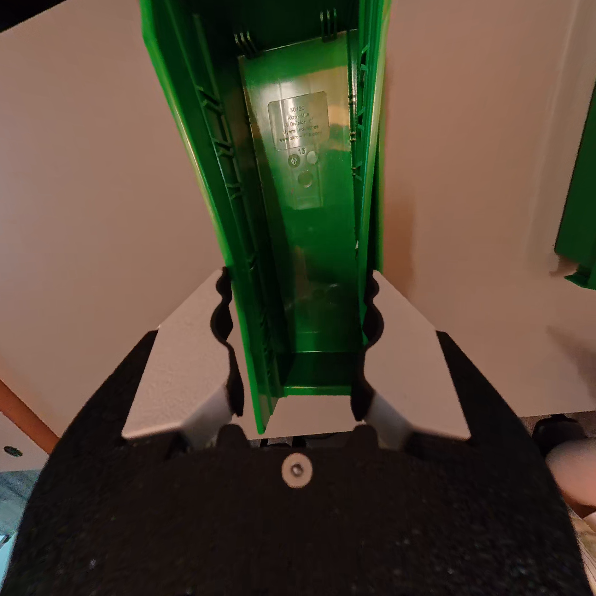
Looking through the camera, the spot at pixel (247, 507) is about 5 centimetres away.
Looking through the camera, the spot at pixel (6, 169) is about 28 centimetres away.
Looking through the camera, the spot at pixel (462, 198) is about 26 centimetres away.
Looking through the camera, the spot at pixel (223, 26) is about 14 centimetres away.
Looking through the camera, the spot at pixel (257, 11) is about 14 centimetres away.
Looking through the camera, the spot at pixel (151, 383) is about 7 centimetres away.
